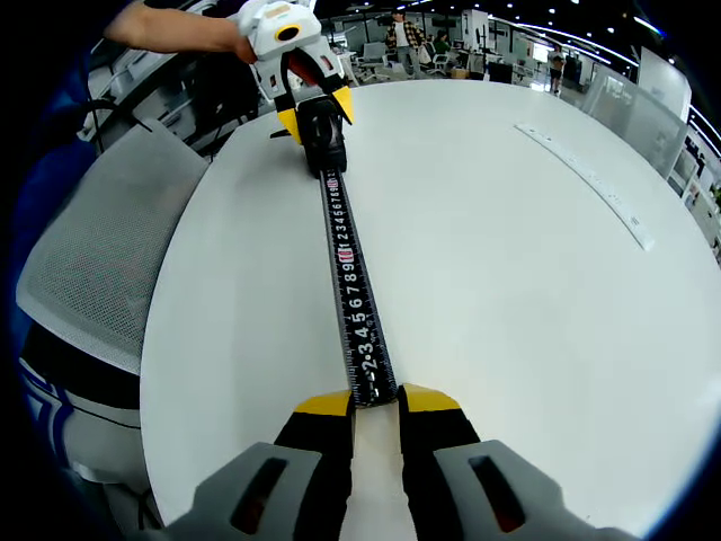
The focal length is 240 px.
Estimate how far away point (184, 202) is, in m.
0.319
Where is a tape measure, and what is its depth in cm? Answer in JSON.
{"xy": [374, 388], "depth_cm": 11.3}
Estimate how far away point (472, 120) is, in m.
0.318
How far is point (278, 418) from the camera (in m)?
0.124
